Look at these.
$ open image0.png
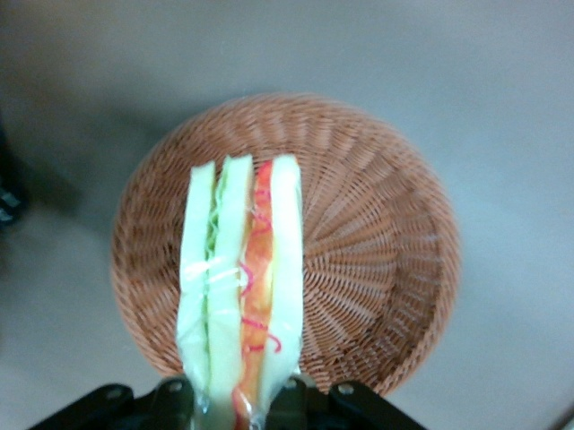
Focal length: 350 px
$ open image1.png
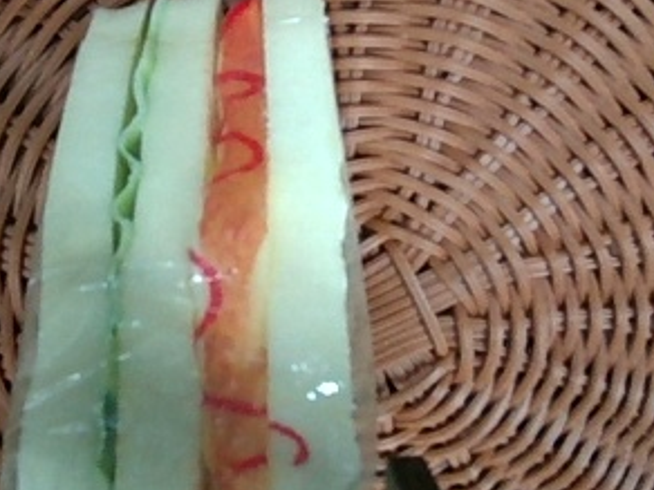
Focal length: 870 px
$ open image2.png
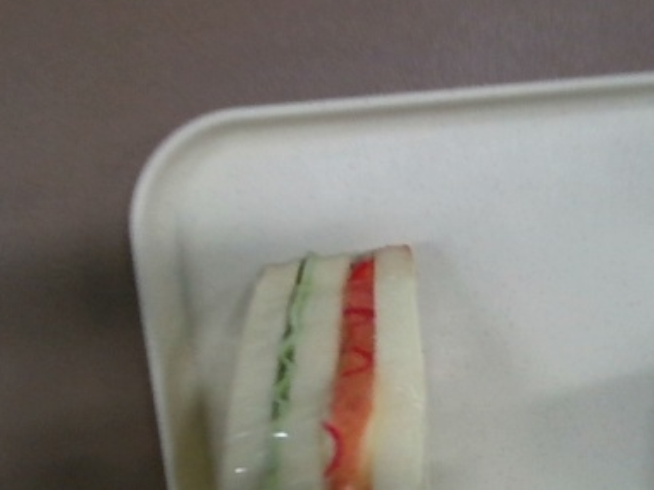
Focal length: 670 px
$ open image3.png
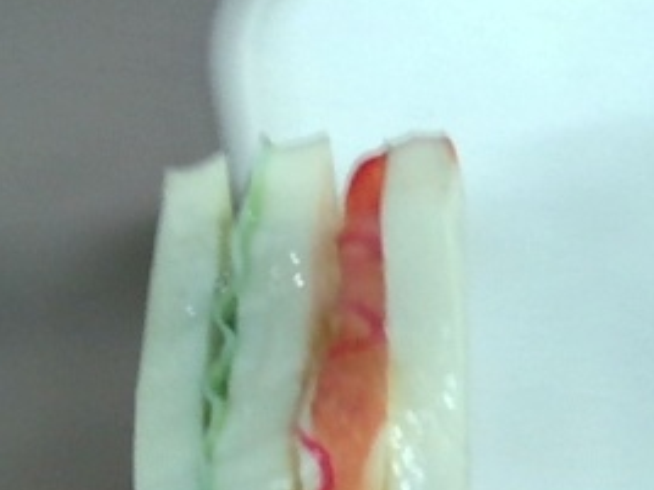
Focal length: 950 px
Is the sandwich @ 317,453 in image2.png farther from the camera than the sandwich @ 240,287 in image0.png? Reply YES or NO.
YES
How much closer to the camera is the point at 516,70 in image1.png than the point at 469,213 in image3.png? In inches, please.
2.9 inches
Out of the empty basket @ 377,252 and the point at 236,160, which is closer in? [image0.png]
the point at 236,160
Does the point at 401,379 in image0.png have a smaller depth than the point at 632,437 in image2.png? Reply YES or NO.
NO
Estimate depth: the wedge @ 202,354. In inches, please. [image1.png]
about 5.0 inches
